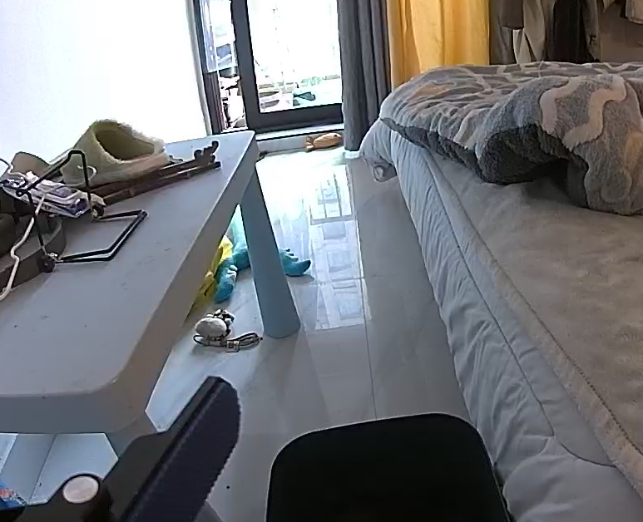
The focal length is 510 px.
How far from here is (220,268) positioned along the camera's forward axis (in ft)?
4.571

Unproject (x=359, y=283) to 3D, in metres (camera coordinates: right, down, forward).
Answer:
(0.097, 0.058, 1.310)

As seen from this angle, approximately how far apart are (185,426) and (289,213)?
168.2 centimetres

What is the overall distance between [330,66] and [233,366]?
71.10 inches

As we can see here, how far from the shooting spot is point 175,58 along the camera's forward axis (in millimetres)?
2068

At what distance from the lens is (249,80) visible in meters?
2.427

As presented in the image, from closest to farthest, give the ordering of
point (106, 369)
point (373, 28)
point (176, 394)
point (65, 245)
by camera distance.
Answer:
point (106, 369) → point (65, 245) → point (176, 394) → point (373, 28)

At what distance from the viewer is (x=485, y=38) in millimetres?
1964

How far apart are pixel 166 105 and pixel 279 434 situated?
4.973 feet

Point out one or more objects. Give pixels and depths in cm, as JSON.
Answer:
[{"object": "dark bin", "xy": [311, 489], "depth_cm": 55.0}, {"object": "blue table", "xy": [111, 297], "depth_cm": 50.1}]

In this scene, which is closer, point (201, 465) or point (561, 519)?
point (201, 465)

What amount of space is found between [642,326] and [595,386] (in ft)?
0.231

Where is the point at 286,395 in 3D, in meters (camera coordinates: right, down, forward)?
(-0.076, 0.265, 0.997)

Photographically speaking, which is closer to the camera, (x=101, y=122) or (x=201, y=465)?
(x=201, y=465)

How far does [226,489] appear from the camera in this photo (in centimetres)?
81.2

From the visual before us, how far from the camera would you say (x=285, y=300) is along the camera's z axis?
1145 mm

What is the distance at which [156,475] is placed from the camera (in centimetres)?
8.6

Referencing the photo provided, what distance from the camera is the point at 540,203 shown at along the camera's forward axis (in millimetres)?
557
